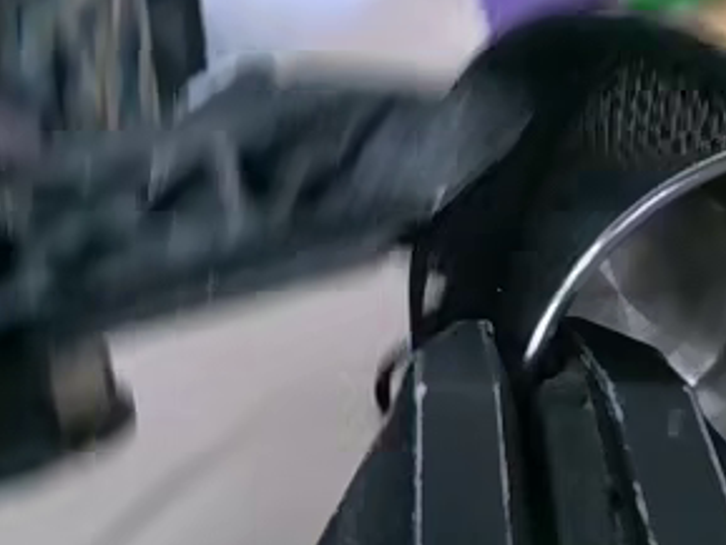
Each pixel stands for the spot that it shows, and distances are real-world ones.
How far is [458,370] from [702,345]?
0.081 m

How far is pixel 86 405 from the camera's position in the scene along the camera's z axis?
136 mm

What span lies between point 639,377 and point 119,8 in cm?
91.8

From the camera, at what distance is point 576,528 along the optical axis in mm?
67

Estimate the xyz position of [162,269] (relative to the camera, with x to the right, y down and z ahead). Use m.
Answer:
(-0.025, 0.000, 0.125)

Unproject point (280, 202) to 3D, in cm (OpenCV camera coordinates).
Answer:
(-1.0, -0.9, 12.0)

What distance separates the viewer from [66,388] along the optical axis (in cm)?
13.3

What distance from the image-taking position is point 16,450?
0.134 metres

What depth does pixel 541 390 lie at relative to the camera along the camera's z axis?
79 mm

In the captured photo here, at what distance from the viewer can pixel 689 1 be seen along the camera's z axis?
1.226ft

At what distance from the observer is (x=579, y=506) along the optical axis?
0.223ft

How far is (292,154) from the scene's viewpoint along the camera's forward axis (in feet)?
0.392

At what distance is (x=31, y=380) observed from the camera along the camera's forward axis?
0.429ft

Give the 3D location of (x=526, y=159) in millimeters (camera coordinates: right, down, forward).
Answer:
(20, -13, 116)
